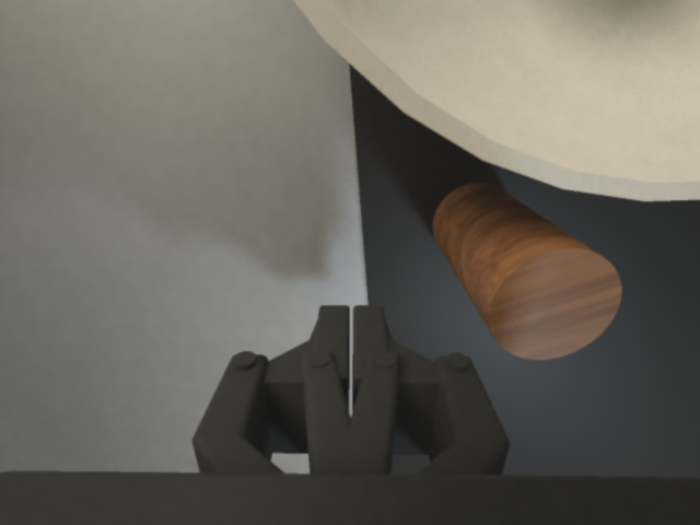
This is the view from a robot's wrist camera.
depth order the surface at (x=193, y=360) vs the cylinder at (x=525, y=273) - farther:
the surface at (x=193, y=360)
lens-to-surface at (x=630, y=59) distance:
3 inches
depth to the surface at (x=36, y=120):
4 inches
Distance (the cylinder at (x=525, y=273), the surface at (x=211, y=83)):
3 inches
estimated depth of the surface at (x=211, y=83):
4 inches
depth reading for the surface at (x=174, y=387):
6 inches
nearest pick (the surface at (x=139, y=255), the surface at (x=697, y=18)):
the surface at (x=697, y=18)
